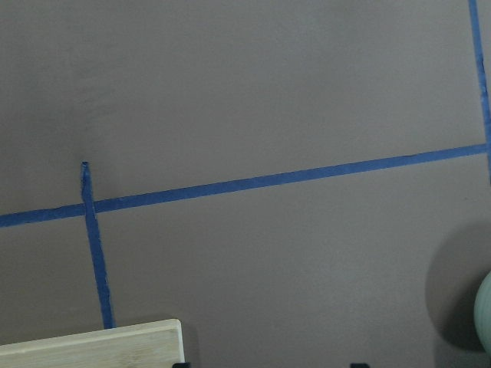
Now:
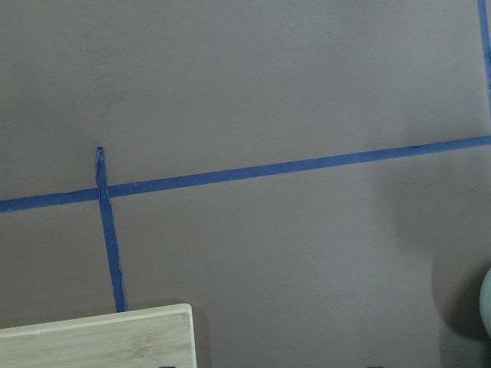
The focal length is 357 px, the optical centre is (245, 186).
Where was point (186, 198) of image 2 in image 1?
[174, 213]
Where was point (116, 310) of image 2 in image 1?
[104, 326]
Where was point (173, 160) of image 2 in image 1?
[160, 174]
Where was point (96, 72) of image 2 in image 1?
[80, 86]
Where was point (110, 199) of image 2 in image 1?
[97, 215]
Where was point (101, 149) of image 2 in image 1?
[86, 163]
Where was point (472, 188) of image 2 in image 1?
[465, 198]
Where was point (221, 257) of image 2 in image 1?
[210, 271]
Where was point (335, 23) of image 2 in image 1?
[324, 32]
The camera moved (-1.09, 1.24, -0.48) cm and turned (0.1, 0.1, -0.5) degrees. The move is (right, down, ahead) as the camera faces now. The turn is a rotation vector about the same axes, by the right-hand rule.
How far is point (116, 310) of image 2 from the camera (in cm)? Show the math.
Match in image 1: (104, 326)
Lens distortion: small
With the camera's turn undone = (104, 326) rotated by (-0.1, -0.1, 0.5) degrees = (102, 326)
Shift in y = 326 - 310 = 16 px
Pixels from centre = 326 - 186 = 140 px
Depth = (focal length · move down - pixels from centre · move ahead) / shift = (357 · 1.24 - 140 · (-0.48)) / 16 = (442.68 - (-67.2)) / 16 = 509.88 / 16 = 31.9 cm
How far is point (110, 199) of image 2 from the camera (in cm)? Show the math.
Match in image 1: (97, 215)
Lens distortion: small
With the camera's turn undone = (97, 215) rotated by (-0.1, -0.1, 0.5) degrees = (96, 214)
Shift in y = 214 - 199 = 15 px
Pixels from centre = 214 - 186 = 28 px
Depth = (focal length · move down - pixels from centre · move ahead) / shift = (357 · 1.24 - 28 · (-0.48)) / 15 = (442.68 - (-13.44)) / 15 = 456.12 / 15 = 30.4 cm
